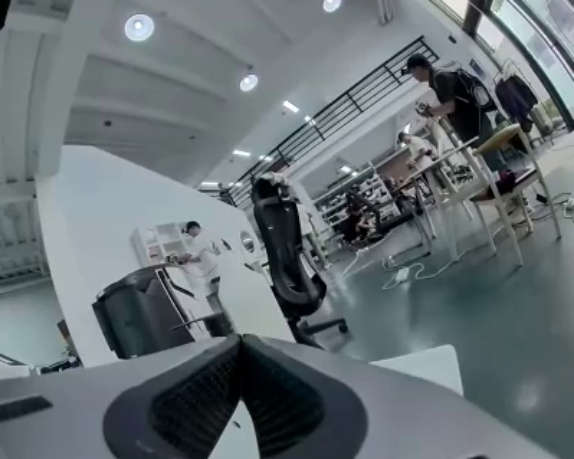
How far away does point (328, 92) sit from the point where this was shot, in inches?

229.9 inches.

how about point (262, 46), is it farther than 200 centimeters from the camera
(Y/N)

Y.

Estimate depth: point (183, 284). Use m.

1.762 meters.

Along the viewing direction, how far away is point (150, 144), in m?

5.872 meters.

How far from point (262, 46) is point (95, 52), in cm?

421.6 centimeters.

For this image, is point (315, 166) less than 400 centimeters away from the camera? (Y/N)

N.

